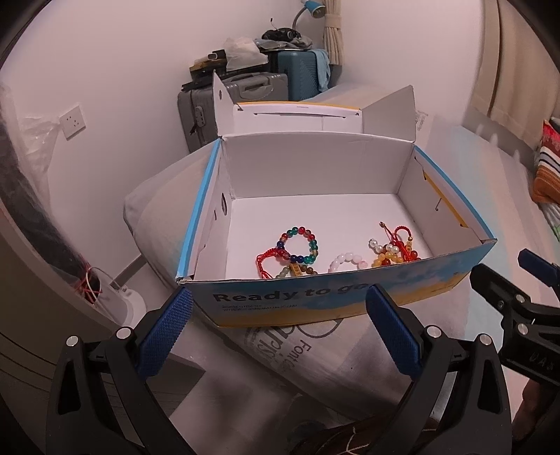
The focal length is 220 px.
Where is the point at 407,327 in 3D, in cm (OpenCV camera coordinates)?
(5.3, 4.0, 7.1)

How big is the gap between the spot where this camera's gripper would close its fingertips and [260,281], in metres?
0.017

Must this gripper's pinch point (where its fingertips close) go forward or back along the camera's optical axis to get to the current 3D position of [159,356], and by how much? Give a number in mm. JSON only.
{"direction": "back", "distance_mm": 61}

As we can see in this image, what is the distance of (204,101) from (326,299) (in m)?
0.737

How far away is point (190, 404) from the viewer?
0.589m

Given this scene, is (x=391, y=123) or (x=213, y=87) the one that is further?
(x=391, y=123)

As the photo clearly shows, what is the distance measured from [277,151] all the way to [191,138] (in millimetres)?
684

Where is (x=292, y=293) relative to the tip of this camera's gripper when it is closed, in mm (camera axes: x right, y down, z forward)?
(11, 14, 31)

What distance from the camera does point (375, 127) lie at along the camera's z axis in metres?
0.440

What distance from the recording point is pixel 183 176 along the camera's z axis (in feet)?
1.390

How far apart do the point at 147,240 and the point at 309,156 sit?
0.342 meters

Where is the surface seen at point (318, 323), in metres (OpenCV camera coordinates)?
(0.047, 0.110, 0.234)

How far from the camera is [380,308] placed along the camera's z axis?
9.4 cm

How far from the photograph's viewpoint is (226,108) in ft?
1.215

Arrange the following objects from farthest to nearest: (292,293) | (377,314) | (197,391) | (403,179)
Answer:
(197,391) > (403,179) > (292,293) > (377,314)

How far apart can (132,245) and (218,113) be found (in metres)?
0.847

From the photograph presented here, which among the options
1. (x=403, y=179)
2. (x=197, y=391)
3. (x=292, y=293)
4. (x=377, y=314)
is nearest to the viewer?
(x=377, y=314)

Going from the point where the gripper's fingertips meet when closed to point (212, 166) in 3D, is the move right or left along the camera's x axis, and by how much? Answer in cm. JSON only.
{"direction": "left", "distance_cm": 7.8}

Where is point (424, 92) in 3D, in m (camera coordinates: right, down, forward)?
(0.839, -0.792, 0.828)

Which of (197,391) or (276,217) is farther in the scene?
(197,391)

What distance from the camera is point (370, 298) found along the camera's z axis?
10.7 centimetres

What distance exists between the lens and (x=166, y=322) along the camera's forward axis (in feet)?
0.266

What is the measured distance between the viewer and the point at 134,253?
34.14 inches

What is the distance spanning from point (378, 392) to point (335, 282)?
0.175 meters

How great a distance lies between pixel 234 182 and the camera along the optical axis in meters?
0.349

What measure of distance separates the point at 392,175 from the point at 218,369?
867mm

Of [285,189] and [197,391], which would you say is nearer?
[285,189]
